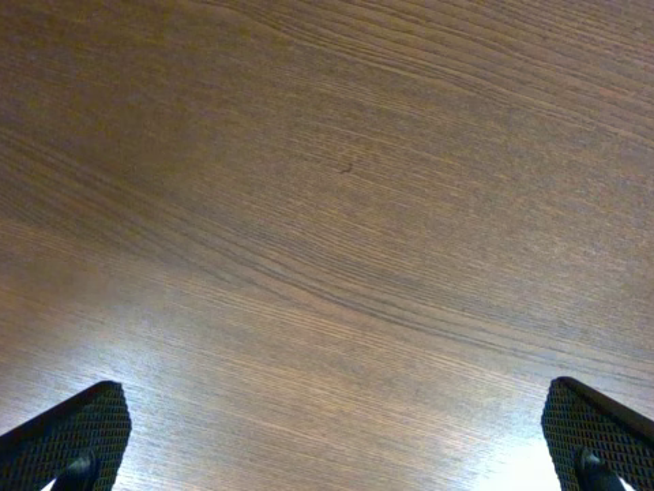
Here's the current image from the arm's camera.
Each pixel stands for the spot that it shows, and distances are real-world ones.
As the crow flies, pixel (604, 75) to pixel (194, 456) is 15.8 inches.
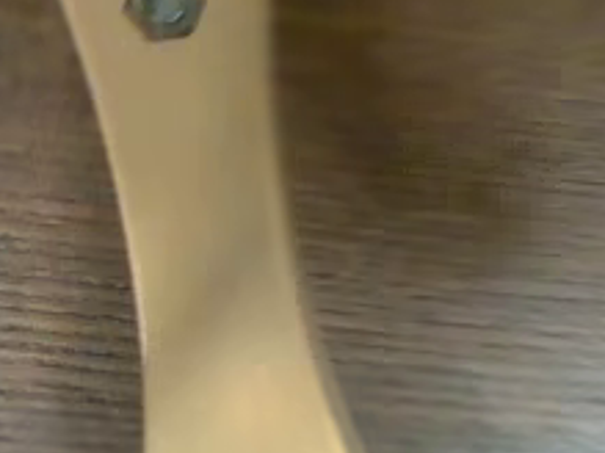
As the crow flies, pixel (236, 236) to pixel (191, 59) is 0.7 inches.
